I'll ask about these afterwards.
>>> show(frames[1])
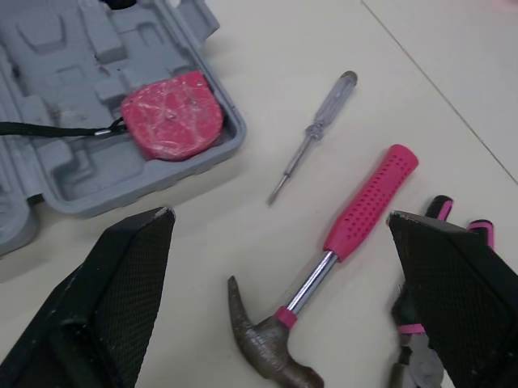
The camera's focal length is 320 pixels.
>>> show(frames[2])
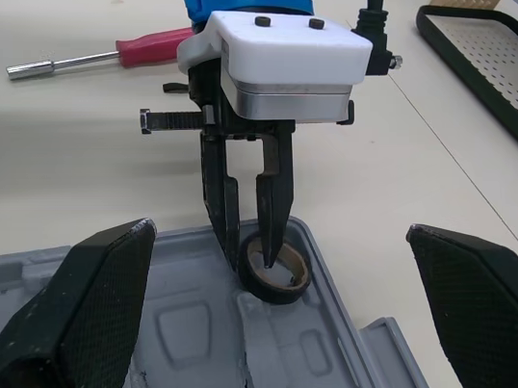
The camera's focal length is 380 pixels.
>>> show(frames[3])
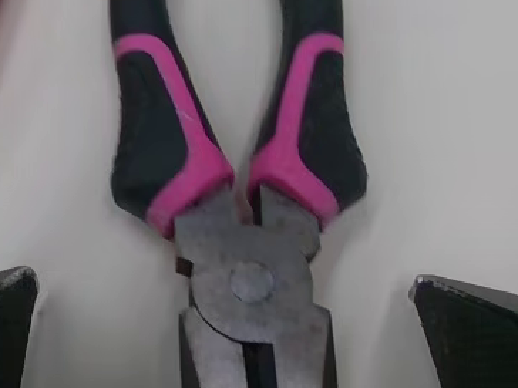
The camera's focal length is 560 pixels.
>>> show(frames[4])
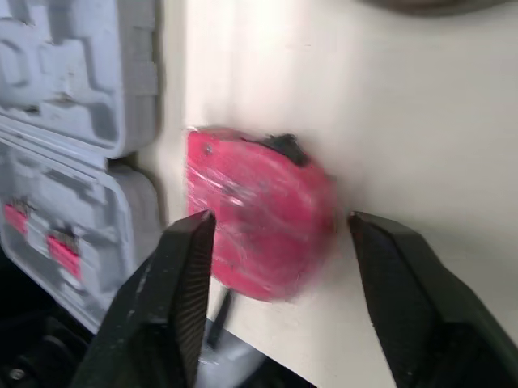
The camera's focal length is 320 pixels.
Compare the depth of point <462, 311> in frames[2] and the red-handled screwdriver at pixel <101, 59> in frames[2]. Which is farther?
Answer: the red-handled screwdriver at pixel <101, 59> in frames[2]
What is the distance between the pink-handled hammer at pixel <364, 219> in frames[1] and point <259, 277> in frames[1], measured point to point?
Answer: 7.7 cm
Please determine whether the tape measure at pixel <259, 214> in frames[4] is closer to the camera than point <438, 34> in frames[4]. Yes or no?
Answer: no
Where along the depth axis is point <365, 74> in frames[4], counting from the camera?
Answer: 9.1 cm
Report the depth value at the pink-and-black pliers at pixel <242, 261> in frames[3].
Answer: 9.6 cm
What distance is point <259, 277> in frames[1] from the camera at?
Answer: 19.1 cm
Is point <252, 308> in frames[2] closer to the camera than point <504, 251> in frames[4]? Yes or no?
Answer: no
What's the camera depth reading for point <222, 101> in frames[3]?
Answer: 12.3 cm
